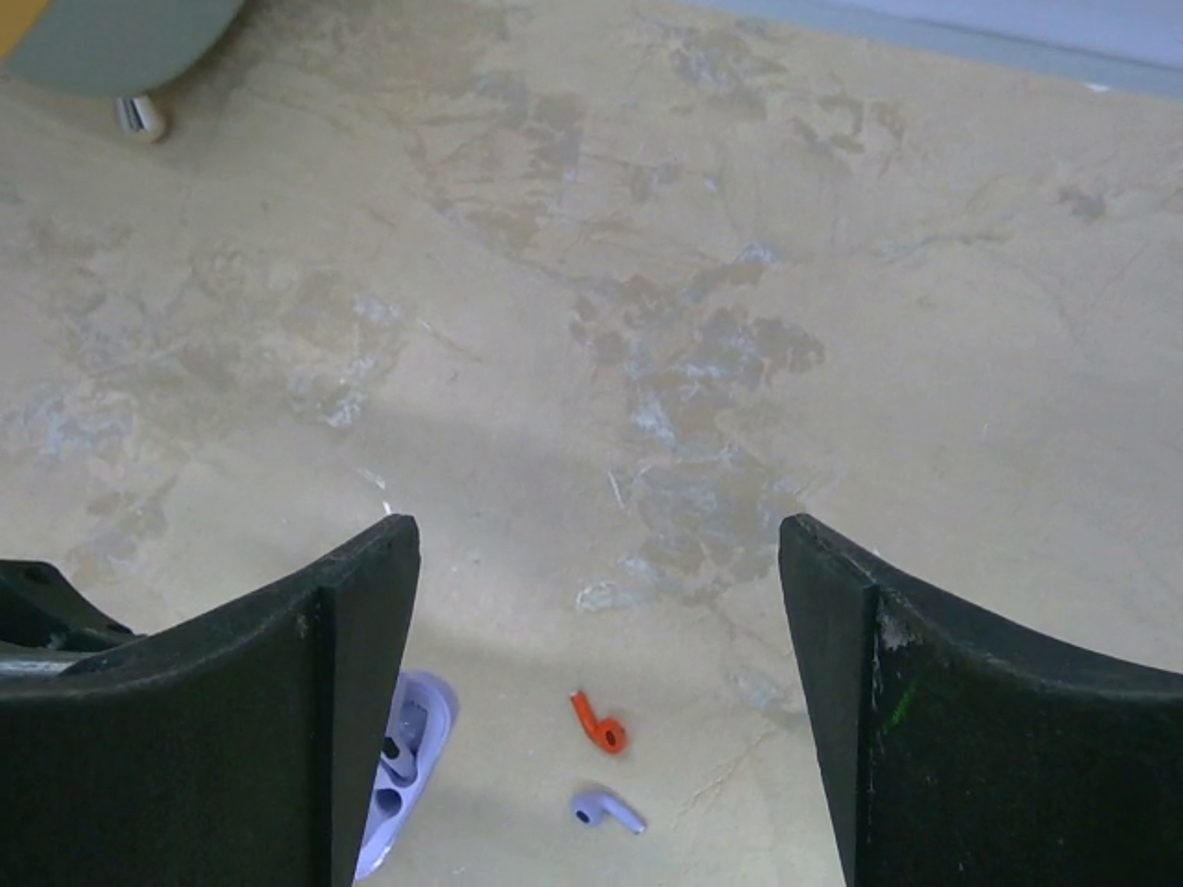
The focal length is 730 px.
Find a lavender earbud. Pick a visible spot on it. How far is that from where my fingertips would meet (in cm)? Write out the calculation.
Where the fingertips would meet: pixel (598, 530), depth ≈ 15.0 cm
Lavender earbud: pixel (588, 804), depth ≈ 31.3 cm
Forward = object depth - fingertip depth = 31.3 - 15.0 = 16.3 cm
Right of the fingertips ≈ -0.5 cm
Down from the fingertips ≈ 13.7 cm
Straight-line distance = √(forward² + right² + down²) = √(16.3² + (-0.5)² + 13.7²) = 21.3 cm
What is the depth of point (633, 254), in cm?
37.9
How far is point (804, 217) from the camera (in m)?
0.37
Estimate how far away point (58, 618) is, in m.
0.19
